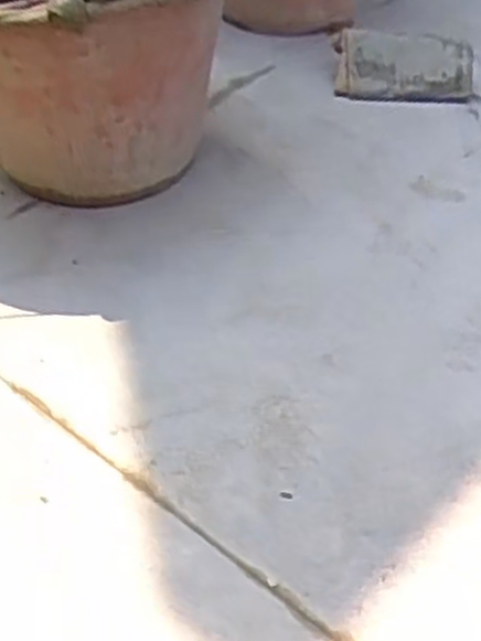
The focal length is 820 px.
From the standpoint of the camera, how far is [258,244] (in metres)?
0.76

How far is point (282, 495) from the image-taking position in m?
0.57

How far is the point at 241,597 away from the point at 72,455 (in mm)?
168

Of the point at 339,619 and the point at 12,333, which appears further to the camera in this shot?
the point at 12,333

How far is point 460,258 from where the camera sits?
0.75 metres

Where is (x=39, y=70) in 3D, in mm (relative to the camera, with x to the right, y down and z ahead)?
(-152, -188, 699)

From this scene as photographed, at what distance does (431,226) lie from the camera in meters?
0.78

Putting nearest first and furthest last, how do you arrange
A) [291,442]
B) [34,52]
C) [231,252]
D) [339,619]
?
[339,619], [291,442], [34,52], [231,252]

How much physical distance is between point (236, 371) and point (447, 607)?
0.815 feet

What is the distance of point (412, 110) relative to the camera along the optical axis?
913 mm

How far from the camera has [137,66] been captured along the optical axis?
710 mm

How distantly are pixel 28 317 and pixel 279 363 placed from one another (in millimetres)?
213

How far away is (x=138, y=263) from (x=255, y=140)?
19.8 centimetres

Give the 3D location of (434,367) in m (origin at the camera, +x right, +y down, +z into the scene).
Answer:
(0.157, 0.038, 0.659)

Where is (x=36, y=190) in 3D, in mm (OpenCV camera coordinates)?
(-187, -116, 827)

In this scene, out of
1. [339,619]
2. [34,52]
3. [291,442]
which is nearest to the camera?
[339,619]

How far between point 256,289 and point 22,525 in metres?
0.28

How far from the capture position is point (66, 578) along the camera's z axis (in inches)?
21.20

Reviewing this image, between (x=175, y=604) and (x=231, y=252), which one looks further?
(x=231, y=252)

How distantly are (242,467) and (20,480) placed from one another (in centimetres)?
15.6

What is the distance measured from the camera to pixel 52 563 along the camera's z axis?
21.56 inches

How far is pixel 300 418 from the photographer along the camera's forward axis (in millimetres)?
622

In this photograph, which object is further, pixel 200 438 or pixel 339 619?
pixel 200 438
